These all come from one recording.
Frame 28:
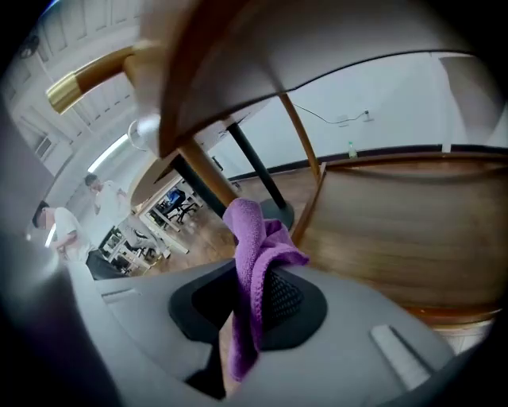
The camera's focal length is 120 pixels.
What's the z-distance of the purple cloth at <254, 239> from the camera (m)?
0.09 meters
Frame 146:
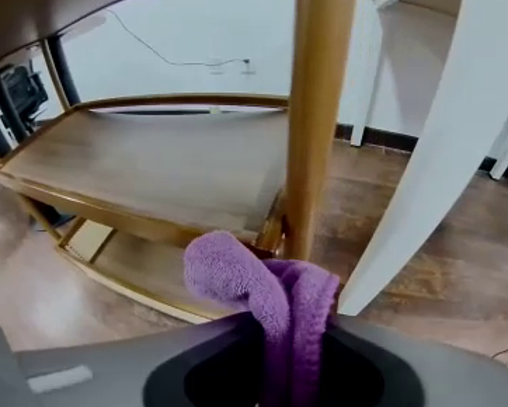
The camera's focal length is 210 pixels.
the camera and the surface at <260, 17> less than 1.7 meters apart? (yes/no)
yes
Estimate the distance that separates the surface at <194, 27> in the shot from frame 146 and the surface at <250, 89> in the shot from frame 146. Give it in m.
0.42 meters
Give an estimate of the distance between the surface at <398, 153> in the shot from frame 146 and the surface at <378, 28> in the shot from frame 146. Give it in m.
0.59 meters
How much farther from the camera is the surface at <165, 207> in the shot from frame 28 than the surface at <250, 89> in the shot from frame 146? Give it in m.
1.10 meters
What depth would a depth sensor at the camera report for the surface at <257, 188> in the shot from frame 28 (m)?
1.46 meters
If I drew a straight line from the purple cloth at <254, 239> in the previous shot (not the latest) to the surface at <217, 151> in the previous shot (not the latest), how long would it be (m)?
1.93 meters
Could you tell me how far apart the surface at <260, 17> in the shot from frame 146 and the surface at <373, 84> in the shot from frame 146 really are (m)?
0.57 meters
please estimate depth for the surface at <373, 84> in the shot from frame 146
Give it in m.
0.74 meters
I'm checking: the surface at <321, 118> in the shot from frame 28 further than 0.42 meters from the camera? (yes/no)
yes
